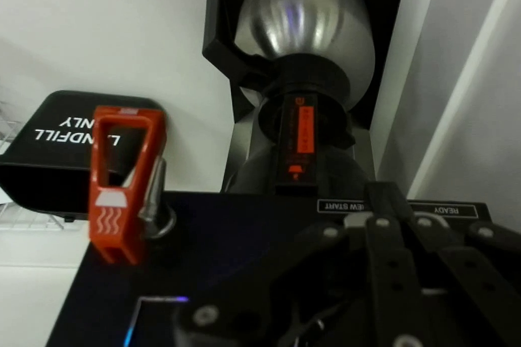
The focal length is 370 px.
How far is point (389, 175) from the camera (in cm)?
65.7
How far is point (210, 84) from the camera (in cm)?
57.9
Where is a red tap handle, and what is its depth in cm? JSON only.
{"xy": [115, 204], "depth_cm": 14.7}
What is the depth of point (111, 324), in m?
0.163
